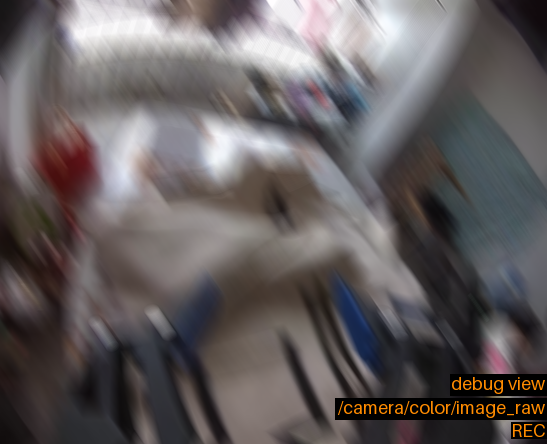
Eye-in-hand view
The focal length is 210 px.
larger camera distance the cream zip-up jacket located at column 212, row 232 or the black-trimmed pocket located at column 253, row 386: The cream zip-up jacket.
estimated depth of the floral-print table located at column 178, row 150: 37.2cm.
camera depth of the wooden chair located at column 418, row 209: 111.4cm.
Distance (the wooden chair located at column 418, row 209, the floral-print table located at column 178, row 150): 133.8cm.
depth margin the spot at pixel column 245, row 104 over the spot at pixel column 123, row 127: 50.3cm.
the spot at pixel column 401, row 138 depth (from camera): 128.5cm.
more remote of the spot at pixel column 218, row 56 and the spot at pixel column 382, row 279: The spot at pixel column 218, row 56.
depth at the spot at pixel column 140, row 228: 19.4cm.
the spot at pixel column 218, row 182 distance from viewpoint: 32.7cm.
